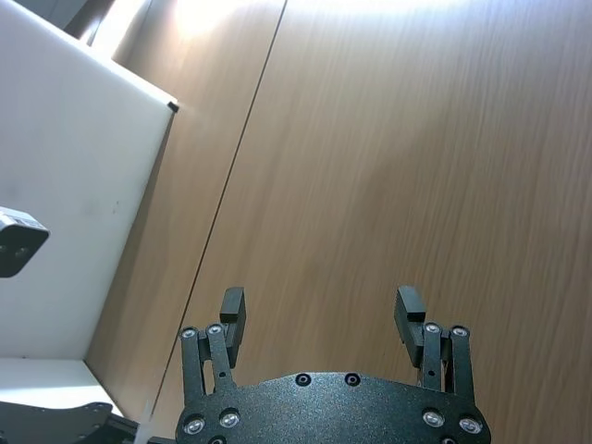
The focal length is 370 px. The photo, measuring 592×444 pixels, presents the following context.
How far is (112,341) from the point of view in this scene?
0.82 meters

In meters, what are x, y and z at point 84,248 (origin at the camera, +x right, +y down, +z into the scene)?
(-0.496, 0.064, 0.849)

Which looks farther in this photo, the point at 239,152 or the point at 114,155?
the point at 114,155

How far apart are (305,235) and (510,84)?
0.29m

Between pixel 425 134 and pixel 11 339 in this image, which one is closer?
pixel 425 134

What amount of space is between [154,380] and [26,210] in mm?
451

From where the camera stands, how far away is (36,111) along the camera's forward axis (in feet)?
2.48

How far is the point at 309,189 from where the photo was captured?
0.52 meters

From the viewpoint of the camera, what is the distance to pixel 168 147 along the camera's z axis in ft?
3.01

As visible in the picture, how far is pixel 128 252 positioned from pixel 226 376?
0.85 meters

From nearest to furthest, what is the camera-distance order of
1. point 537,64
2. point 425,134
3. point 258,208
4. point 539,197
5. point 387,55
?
1. point 539,197
2. point 537,64
3. point 425,134
4. point 387,55
5. point 258,208

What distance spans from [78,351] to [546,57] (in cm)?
103.6

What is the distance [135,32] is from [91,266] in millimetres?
1161

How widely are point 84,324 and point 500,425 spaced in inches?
35.03

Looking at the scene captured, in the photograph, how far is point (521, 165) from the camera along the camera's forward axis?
13.17 inches

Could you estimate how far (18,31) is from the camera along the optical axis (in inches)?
28.44

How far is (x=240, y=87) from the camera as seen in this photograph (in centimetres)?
74.8

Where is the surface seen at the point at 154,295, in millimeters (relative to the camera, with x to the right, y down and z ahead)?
(-289, 152, 744)

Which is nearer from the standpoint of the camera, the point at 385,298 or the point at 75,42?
the point at 385,298

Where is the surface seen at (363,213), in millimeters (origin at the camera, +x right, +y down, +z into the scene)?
(82, -10, 442)

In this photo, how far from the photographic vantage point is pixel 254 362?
1.629 ft

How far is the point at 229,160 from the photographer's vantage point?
2.275 feet

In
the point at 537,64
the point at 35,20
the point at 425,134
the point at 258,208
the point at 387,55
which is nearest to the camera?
the point at 537,64
